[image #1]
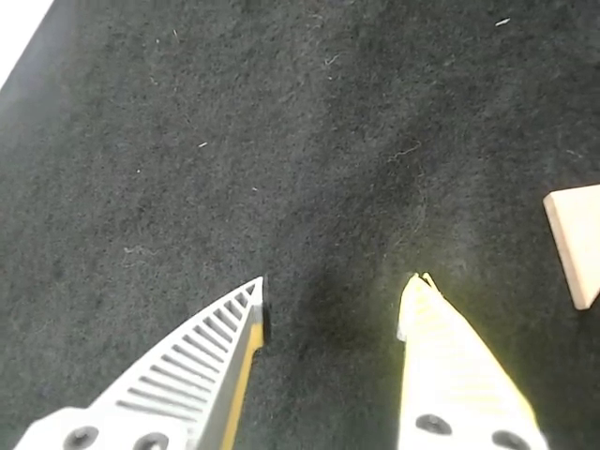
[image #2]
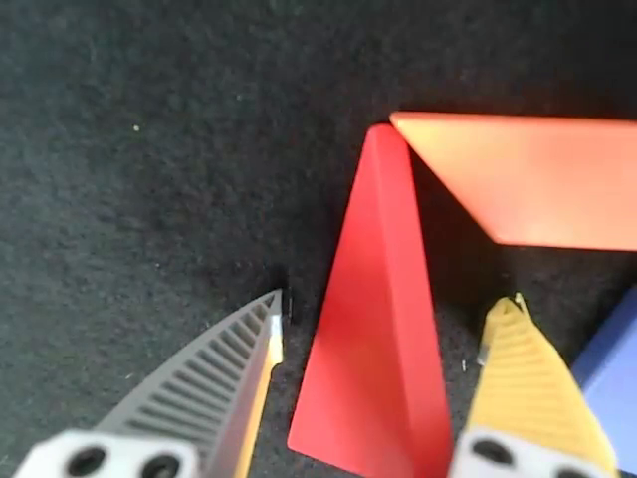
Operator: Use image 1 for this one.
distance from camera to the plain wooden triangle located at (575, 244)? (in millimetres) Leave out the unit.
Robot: 121
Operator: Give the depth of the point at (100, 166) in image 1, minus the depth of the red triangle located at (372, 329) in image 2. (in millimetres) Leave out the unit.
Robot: 49
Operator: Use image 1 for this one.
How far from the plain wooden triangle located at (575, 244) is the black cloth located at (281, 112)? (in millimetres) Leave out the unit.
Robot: 100
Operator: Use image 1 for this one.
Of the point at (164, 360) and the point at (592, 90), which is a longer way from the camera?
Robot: point at (592, 90)
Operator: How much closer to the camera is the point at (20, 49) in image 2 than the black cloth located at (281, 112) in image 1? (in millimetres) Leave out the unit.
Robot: 28
